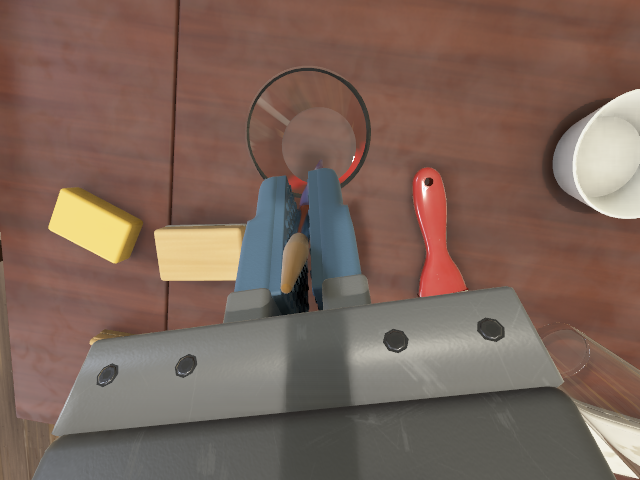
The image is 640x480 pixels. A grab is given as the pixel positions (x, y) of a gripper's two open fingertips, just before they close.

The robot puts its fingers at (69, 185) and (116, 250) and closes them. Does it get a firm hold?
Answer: No

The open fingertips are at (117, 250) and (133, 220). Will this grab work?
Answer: No

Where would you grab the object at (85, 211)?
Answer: [[91, 252], [112, 194]]

